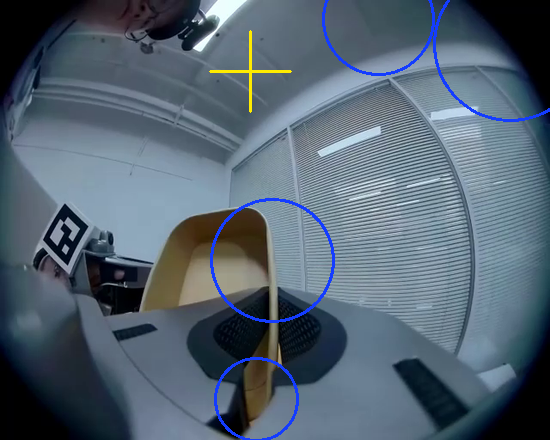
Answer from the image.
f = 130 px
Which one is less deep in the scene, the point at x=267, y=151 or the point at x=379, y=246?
the point at x=379, y=246
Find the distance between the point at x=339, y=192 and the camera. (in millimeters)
about 781 millimetres
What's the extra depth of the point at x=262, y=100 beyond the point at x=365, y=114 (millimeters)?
about 622 millimetres
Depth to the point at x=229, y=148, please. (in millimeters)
about 1726 millimetres
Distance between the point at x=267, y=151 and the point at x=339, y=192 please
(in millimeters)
about 950 millimetres
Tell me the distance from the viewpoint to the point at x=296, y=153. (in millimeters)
about 1066 millimetres
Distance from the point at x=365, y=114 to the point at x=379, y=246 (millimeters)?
about 928 millimetres
